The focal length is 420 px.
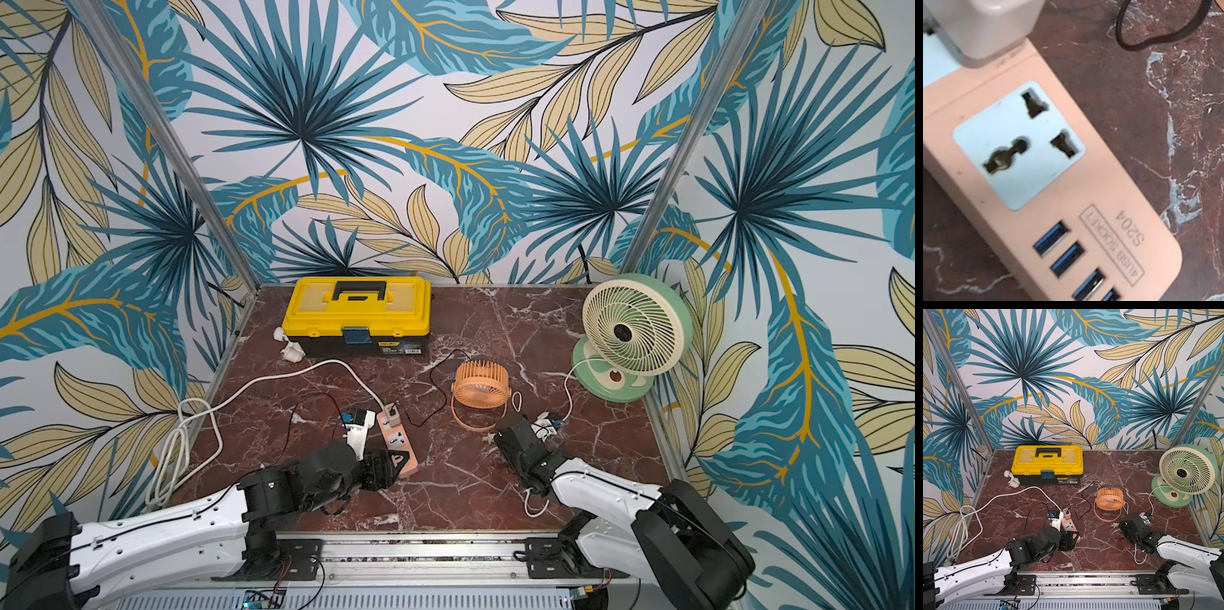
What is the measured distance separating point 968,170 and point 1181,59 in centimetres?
12.7

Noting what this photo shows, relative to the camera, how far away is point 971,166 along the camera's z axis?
0.165m

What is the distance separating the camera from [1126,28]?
0.739ft

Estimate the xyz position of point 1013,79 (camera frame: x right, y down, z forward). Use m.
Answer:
(-0.021, -0.026, 0.173)

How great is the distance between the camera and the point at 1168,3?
0.776 ft

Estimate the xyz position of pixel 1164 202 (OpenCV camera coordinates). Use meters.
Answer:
(0.047, 0.025, 0.216)

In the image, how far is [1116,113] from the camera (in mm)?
216

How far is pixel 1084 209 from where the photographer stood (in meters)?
0.172

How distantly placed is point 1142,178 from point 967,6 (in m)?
0.116

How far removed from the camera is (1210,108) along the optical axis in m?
0.232

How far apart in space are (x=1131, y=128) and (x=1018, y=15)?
0.312 ft

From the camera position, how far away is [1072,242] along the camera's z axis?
169 millimetres

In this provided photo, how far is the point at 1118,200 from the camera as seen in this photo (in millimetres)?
176

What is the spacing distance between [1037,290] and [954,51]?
85mm

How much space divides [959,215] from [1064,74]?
7.1cm

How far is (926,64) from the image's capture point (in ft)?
0.542

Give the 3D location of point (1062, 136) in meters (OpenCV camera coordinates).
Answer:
(-0.003, -0.006, 0.178)

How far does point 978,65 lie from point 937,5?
0.025 meters
